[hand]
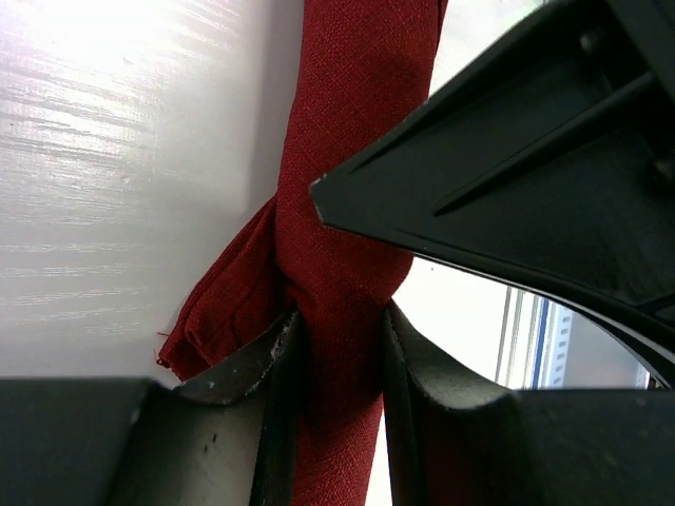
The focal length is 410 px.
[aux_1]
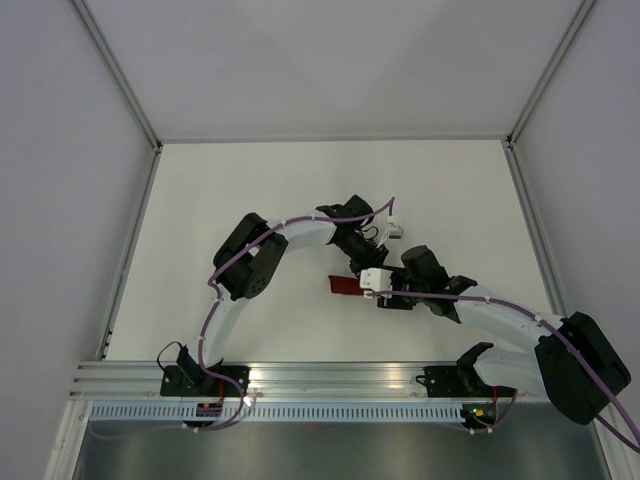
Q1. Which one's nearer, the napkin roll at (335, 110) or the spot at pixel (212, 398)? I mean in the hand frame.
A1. the spot at pixel (212, 398)

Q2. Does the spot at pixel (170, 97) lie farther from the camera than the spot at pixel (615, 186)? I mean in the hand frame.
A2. yes

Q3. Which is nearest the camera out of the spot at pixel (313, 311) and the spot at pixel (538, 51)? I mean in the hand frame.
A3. the spot at pixel (538, 51)

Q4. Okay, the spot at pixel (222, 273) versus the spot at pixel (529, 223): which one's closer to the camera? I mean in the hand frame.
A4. the spot at pixel (529, 223)

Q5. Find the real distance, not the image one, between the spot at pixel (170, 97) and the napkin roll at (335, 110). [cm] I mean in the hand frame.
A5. 4.5 cm

